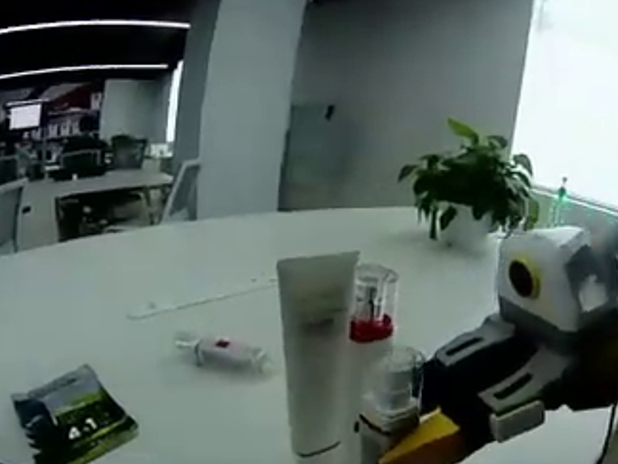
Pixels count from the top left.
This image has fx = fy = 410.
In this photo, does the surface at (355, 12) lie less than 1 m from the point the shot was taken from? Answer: no
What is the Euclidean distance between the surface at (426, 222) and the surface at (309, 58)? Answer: Close to 3.16 m.
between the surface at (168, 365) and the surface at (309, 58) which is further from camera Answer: The surface at (309, 58).
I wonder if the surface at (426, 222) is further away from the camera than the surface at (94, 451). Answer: yes
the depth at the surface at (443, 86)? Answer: Depth: 2.78 m.
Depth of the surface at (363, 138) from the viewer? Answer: Estimated at 3.44 m.
